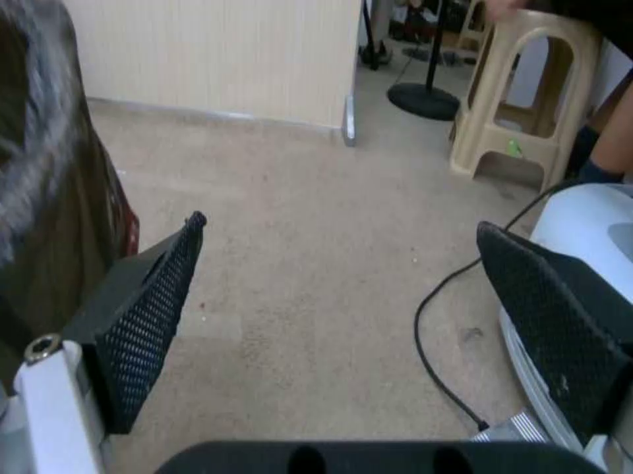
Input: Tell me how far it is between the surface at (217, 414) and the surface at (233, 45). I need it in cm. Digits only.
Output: 103.7
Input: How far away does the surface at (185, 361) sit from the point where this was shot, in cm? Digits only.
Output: 52.2
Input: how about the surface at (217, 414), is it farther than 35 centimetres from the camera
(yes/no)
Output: Yes
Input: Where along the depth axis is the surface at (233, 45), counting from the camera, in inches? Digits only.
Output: 46.6
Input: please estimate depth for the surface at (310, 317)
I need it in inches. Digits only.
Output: 24.4
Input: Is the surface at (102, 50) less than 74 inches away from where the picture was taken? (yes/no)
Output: Yes
